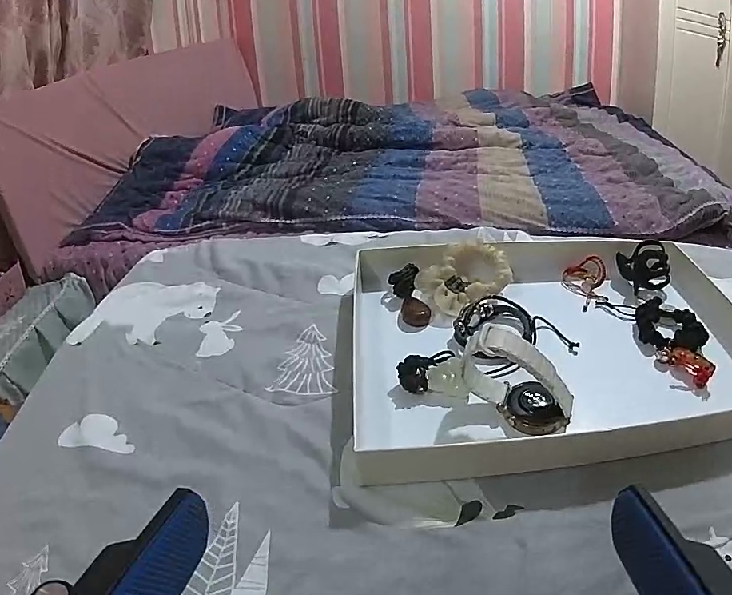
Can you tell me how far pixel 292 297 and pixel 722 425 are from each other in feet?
1.228

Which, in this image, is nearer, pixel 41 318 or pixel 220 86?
pixel 41 318

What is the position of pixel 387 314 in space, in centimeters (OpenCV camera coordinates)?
(1.9, 1.4, 42.2)

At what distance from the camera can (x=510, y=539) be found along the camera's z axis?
23.4 cm

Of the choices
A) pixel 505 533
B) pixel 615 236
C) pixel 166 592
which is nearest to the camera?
pixel 166 592

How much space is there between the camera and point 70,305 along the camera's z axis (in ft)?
3.930

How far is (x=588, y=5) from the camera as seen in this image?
228.0 centimetres

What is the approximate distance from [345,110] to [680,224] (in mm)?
1265

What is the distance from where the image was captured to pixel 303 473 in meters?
0.287

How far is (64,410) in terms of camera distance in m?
0.348

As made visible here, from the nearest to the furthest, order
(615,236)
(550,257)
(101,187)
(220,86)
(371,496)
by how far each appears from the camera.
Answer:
(371,496) < (550,257) < (615,236) < (101,187) < (220,86)

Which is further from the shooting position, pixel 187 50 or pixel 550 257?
pixel 187 50

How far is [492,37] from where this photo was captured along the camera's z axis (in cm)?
251.0

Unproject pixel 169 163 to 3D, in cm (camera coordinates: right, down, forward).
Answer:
(-68.4, -47.7, 158.9)

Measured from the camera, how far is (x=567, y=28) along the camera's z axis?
7.835 ft

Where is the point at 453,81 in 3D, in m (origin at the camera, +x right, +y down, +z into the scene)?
(0.488, -1.282, 2.692)

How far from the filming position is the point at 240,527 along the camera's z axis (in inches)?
10.06

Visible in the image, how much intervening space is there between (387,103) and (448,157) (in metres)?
1.515

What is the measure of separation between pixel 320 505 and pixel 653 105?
2.503 m

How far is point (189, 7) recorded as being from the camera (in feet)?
7.461

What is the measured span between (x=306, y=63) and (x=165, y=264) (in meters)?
2.614

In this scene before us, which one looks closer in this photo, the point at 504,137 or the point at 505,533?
the point at 505,533

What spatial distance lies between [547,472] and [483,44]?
9.269 feet
